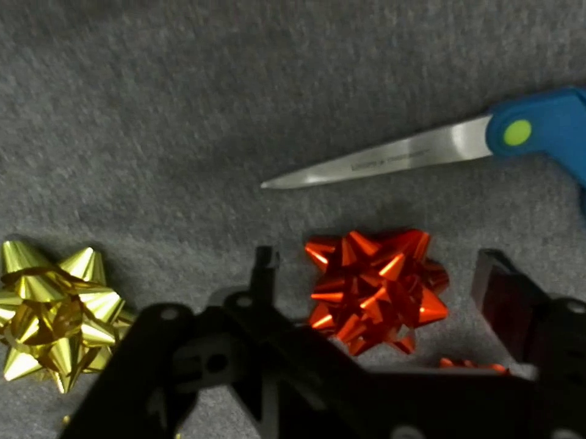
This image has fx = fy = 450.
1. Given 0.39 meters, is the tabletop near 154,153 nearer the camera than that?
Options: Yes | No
Yes
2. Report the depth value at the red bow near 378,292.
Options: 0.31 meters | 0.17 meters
0.17 meters
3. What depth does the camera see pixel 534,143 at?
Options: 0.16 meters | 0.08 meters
0.16 meters
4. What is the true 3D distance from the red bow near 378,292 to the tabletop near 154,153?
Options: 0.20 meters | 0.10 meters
0.10 meters
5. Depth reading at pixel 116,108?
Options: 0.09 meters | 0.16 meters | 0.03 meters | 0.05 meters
0.16 meters
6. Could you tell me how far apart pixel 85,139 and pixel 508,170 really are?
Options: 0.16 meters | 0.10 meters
0.16 meters
